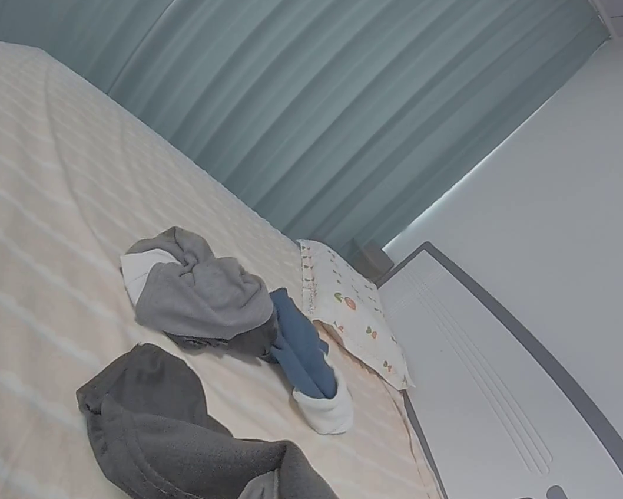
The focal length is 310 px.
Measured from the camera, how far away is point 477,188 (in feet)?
5.00

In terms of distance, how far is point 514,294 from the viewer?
921mm

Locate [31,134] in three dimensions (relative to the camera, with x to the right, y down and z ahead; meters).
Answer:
(-0.568, -0.280, 0.489)

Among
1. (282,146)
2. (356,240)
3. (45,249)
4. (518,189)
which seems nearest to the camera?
(45,249)

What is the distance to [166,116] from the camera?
144.8cm

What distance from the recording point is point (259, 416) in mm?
403

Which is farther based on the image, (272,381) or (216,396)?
(272,381)

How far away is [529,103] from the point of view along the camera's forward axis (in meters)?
1.57

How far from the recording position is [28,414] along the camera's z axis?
0.17 metres

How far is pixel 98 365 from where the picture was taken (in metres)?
0.27

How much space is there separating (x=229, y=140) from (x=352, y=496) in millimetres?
1564

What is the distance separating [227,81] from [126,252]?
4.235 feet

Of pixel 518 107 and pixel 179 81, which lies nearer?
pixel 179 81

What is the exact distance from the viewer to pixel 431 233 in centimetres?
156.4

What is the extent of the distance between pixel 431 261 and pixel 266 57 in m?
1.23

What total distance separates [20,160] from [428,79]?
1722mm

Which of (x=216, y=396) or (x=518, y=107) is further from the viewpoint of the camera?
(x=518, y=107)

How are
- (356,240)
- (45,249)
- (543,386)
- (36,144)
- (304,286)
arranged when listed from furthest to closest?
(356,240) > (304,286) > (543,386) > (36,144) > (45,249)

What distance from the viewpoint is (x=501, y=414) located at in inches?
25.51

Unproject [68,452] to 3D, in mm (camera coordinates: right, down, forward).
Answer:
(-216, 167, 179)

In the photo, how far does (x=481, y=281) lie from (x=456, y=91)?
1083 millimetres

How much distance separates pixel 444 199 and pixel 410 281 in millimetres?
630

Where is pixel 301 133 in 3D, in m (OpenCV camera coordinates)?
(-0.046, -0.593, 1.557)
